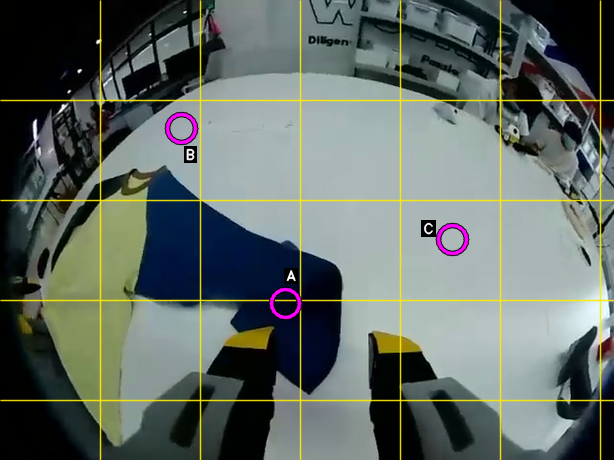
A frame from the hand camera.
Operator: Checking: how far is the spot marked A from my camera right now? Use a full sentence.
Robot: The spot marked A lies at roughly 150 mm from the camera.
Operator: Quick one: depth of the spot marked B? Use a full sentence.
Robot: In camera coordinates, the spot marked B has a depth of 365 mm.
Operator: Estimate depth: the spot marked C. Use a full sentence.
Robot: From where the picture was taken, the spot marked C is about 201 mm away.
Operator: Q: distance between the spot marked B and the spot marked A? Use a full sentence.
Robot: The spot marked B and the spot marked A are 505 mm apart.
